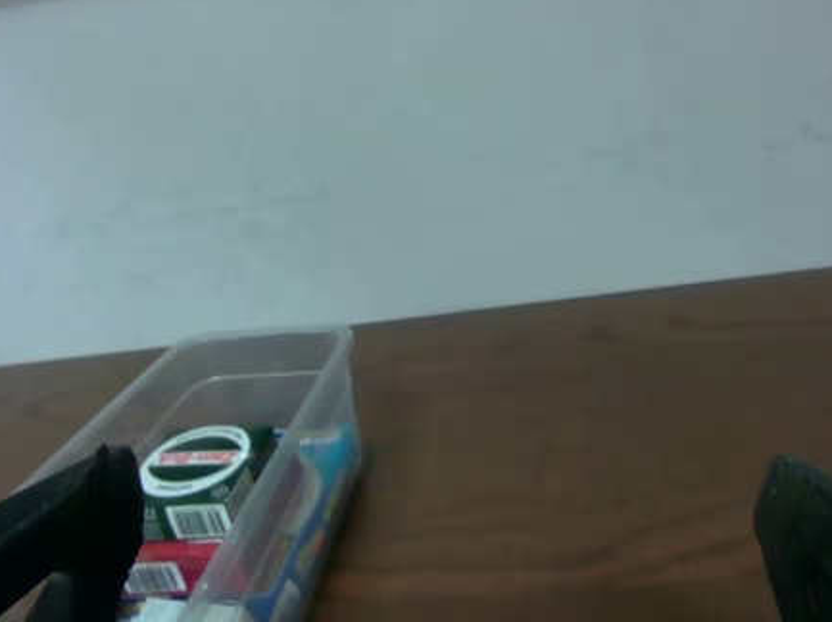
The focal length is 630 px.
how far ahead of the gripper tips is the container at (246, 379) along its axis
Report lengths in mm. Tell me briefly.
293 mm forward.
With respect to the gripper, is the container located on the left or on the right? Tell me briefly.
Looks like left.
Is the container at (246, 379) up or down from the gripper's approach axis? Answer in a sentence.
Go down.
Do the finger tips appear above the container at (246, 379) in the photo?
No.
